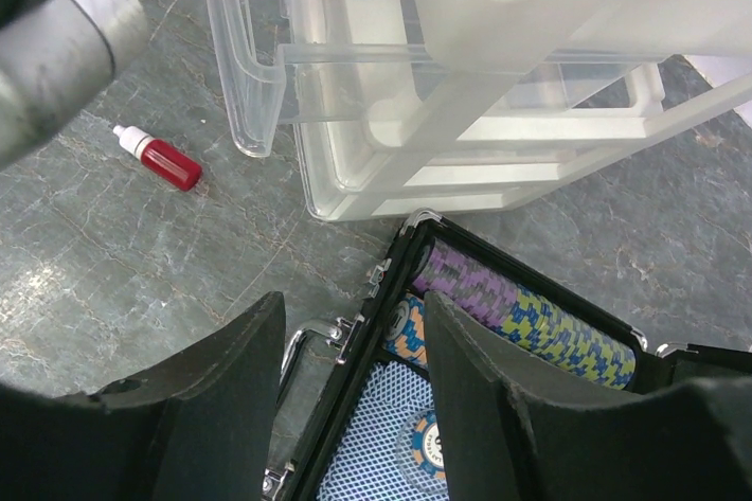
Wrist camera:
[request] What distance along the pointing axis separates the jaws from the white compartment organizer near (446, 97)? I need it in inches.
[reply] 2.4 in
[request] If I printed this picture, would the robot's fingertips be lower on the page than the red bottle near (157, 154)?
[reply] yes
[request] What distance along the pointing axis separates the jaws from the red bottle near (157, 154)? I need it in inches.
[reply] 5.8 in
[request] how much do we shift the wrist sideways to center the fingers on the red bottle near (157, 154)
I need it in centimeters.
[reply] 12.7 cm to the left
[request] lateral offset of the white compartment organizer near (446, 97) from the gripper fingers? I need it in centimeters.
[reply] 3.2 cm to the right
